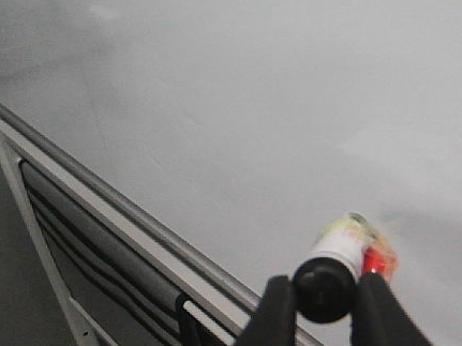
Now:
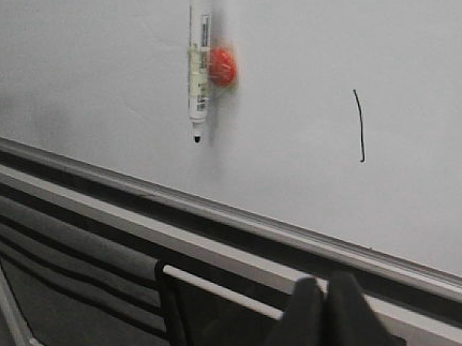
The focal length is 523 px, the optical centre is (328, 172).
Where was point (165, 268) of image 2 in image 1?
[186, 304]
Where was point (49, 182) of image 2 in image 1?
[81, 185]
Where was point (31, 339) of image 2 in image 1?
[70, 297]
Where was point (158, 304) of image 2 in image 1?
[177, 331]
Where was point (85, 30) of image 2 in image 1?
[108, 70]
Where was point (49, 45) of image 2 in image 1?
[75, 70]
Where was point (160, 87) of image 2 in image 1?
[182, 153]
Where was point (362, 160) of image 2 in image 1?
hidden
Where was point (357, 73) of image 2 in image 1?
[398, 235]
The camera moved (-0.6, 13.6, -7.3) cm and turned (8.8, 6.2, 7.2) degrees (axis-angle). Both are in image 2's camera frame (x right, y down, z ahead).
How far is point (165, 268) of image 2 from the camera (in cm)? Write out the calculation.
Same point in image 1: (186, 304)
Lens distortion: small
Corrected for the turn = (186, 304) rotated by (-8.8, -6.2, -7.2) degrees = (138, 423)
Parallax in y = 423 − 268 = 155 px
Pixels from centre = 423 − 172 = 251 px
Depth = (focal length × move down − pixels from centre × move ahead) ÷ parallax = (523 × 13.6 − 251 × (-7.3)) ÷ 155 = (7112.8 − (-1832.3)) ÷ 155 = 8945.1 ÷ 155 = 57.7 cm
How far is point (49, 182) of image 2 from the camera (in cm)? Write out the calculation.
Same point in image 1: (81, 185)
Lens distortion: small
Corrected for the turn = (81, 185) rotated by (-8.8, -6.2, -7.2) degrees = (11, 307)
Parallax in y = 307 − 182 = 125 px
Pixels from centre = 307 − 172 = 135 px
Depth = (focal length × move down − pixels from centre × move ahead) ÷ parallax = (523 × 13.6 − 135 × (-7.3)) ÷ 125 = (7112.8 − (-985.5)) ÷ 125 = 8098.3 ÷ 125 = 64.8 cm
